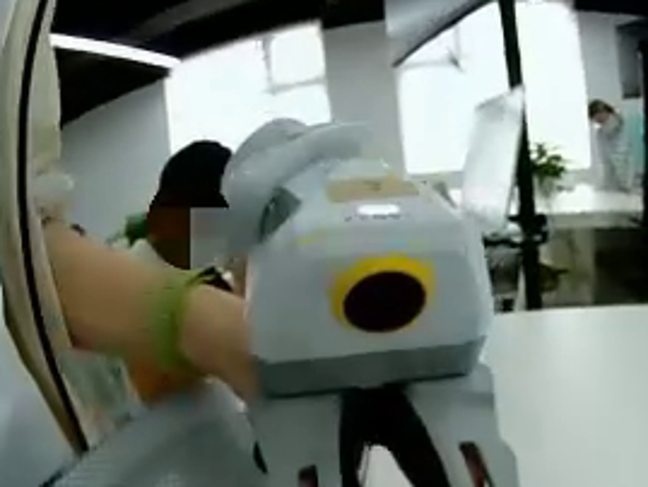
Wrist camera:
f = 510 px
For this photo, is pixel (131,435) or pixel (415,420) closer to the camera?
pixel (415,420)
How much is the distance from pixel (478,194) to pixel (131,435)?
roughly 796 mm
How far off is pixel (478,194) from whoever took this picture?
roughly 915 mm
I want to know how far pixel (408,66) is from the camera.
roughly 4080 mm
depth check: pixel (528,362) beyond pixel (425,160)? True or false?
false
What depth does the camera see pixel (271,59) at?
roughly 4322 mm
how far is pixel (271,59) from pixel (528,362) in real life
roughly 4258 mm
